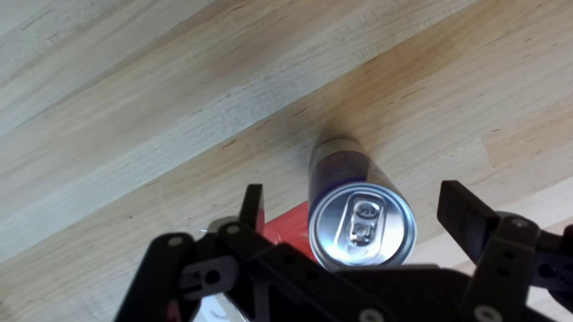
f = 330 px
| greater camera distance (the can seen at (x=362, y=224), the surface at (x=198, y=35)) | The surface at (x=198, y=35) |
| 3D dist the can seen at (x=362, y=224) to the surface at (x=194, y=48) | 0.204 m |
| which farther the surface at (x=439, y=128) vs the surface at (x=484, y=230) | The surface at (x=439, y=128) |
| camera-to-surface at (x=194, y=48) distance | 0.272 m |
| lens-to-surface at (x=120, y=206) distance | 0.308 m |
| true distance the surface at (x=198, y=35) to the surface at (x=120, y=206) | 0.174 m |
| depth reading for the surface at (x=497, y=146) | 0.274 m |
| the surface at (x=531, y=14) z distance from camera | 0.251 m |
